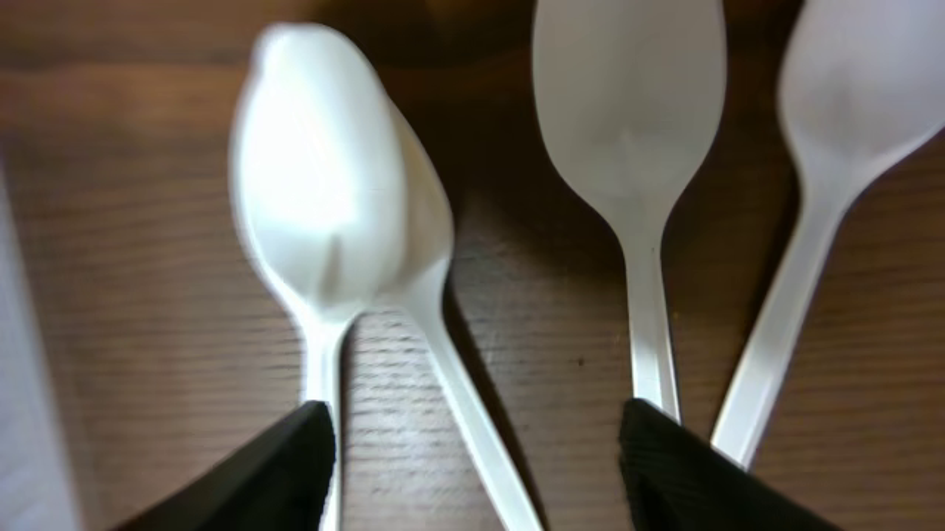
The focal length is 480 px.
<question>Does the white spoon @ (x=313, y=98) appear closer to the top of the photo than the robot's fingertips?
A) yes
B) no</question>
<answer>A</answer>
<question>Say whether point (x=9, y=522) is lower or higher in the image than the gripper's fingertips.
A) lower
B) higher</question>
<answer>A</answer>
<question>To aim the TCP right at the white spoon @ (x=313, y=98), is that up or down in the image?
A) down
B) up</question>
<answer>B</answer>
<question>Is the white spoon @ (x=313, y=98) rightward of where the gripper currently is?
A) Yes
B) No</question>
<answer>B</answer>
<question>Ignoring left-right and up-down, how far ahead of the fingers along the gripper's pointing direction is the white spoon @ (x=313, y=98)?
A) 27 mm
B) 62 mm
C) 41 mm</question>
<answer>A</answer>
